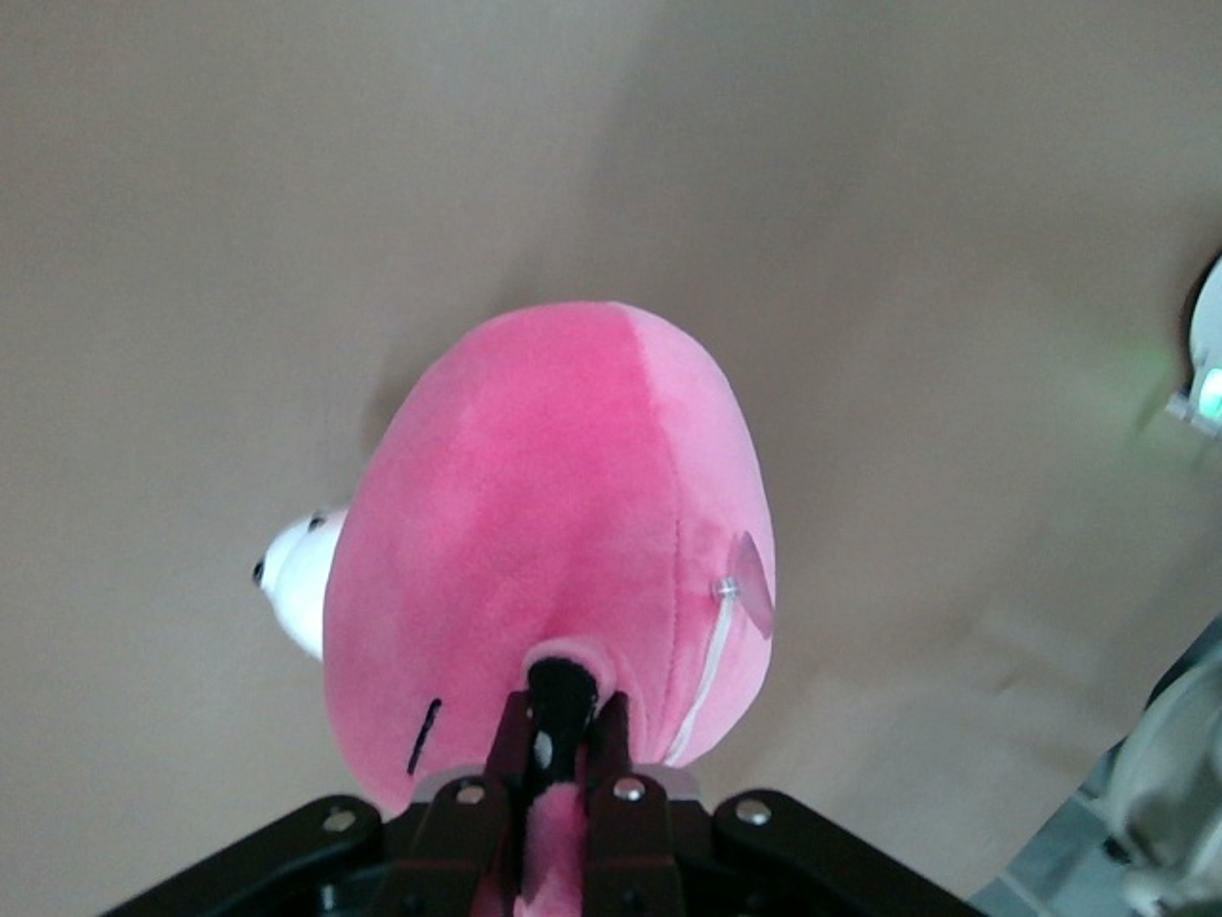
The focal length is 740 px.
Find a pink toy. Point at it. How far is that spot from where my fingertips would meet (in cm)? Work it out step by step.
Where the fingertips would meet: pixel (566, 730), depth ≈ 16.4 cm
Pink toy: pixel (558, 505), depth ≈ 16.8 cm
Ahead = object depth − fingertip depth = 16.8 − 16.4 = 0.4 cm
Right of the fingertips ≈ -0.2 cm
Down from the fingertips ≈ -5.0 cm
Straight-line distance = √(ahead² + right² + down²) = √(0.4² + (-0.2)² + (-5.0)²) = 5.0 cm
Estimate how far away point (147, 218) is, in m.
0.470
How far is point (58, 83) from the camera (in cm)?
43.7
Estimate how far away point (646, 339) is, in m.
0.196
